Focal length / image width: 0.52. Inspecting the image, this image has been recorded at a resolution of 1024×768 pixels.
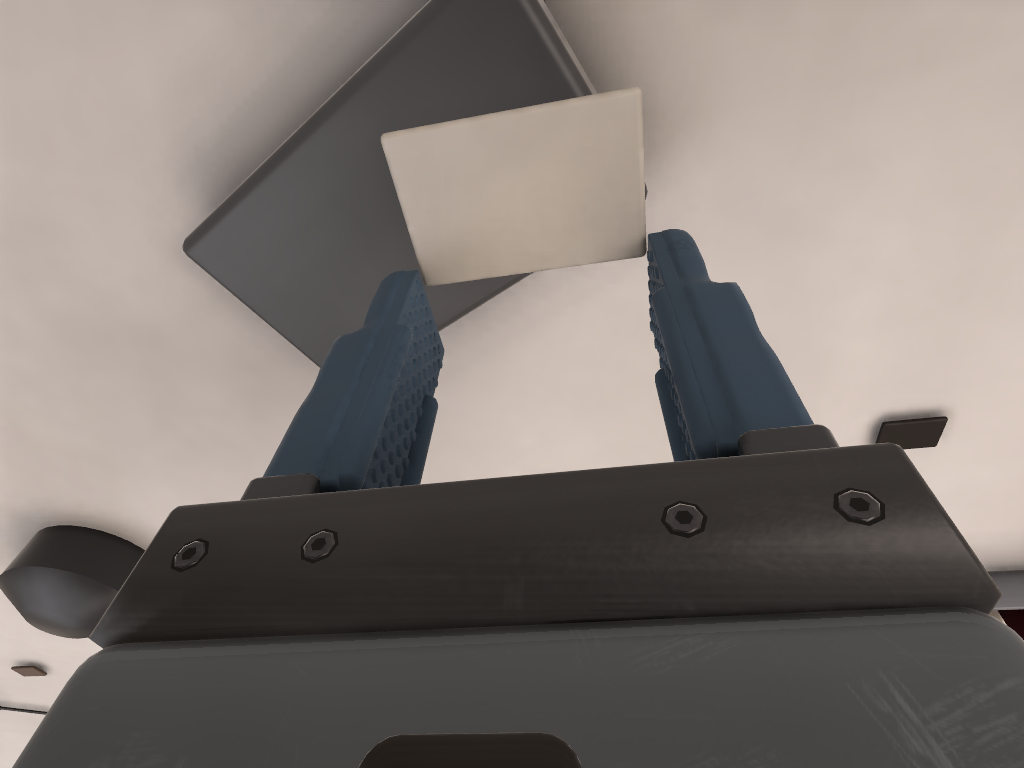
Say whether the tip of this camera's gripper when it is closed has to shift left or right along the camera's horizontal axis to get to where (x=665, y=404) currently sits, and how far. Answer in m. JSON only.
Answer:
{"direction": "right", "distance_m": 0.027}

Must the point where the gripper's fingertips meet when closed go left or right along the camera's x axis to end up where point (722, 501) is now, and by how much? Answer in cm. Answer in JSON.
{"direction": "right", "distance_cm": 1.6}

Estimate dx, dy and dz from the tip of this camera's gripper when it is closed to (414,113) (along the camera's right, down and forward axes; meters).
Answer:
(-0.038, -0.063, 0.025)

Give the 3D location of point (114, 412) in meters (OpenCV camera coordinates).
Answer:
(-0.229, 0.016, 0.316)

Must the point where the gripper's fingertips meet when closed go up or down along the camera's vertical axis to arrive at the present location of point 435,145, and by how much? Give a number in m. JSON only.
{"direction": "up", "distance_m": 0.031}

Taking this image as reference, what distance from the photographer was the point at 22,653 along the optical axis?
21.50 inches

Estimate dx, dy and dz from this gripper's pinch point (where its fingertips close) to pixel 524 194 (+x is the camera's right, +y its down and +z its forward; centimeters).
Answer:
(-0.4, -2.2, -1.8)

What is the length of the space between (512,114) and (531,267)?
0.037 meters

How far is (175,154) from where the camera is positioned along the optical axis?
0.219m

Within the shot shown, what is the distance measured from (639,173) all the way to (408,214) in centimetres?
5.7

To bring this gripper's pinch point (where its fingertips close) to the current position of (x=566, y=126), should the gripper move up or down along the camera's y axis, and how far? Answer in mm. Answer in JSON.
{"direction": "up", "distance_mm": 34}

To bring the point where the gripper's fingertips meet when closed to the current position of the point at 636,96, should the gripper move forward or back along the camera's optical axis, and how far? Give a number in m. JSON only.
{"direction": "back", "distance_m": 0.033}

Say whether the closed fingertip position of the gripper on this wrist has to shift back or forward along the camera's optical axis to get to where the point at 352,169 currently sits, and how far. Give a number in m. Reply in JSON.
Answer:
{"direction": "forward", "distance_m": 0.038}

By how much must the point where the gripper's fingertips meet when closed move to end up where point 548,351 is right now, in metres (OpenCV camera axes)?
(0.011, 0.008, 0.121)

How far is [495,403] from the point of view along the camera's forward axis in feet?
0.973

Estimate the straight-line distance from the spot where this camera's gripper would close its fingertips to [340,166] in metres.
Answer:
0.091

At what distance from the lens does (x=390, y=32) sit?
18.8cm

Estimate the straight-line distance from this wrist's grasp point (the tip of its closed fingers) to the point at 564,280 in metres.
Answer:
0.099

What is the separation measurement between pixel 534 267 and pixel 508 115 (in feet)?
0.123

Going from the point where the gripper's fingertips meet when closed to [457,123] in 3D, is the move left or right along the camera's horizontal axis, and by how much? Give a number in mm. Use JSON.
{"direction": "left", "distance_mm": 19}
